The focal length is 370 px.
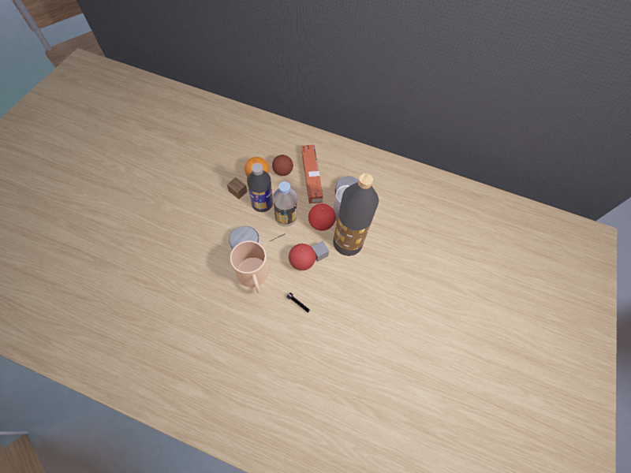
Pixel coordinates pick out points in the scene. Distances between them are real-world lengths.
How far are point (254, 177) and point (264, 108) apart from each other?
576 mm

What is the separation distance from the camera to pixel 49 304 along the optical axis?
0.956 m

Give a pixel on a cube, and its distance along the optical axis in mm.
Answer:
[320,251], 1024 mm

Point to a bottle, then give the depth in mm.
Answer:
[285, 205], 995 mm

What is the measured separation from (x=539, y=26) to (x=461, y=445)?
996mm

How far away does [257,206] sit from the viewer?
42.91 inches

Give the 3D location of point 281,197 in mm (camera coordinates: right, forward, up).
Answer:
(-91, 984, 104)

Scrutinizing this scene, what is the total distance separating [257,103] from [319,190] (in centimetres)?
55.4

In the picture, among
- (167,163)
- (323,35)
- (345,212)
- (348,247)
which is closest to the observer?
(345,212)

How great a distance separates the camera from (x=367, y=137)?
1.374 metres

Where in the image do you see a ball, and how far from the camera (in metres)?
(282, 165), 1.125 metres

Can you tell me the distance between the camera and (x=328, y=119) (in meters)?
1.371

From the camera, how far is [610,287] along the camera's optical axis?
41.67 inches

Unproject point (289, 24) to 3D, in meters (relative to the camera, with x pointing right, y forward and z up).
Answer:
(-0.079, 1.106, 0.636)

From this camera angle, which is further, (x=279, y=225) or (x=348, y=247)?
(x=279, y=225)

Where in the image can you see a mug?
(250,262)

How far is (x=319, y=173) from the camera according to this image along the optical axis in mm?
1147

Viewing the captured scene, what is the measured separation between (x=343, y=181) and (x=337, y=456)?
73.4cm

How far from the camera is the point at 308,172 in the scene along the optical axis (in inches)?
45.13

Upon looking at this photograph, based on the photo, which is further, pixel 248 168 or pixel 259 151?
pixel 259 151

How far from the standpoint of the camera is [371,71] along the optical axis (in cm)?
113.5
